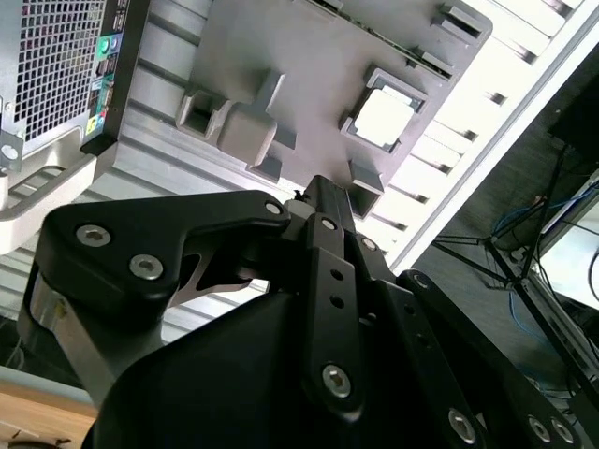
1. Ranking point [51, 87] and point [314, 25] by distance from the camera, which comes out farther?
Point [314, 25].
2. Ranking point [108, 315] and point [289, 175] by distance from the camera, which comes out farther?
Point [289, 175].
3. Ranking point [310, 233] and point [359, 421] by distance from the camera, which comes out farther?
Point [310, 233].
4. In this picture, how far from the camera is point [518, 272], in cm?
Around 109.3 cm.
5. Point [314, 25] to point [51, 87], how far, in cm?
Around 20.3 cm.
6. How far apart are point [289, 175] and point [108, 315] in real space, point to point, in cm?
Around 32.0 cm.
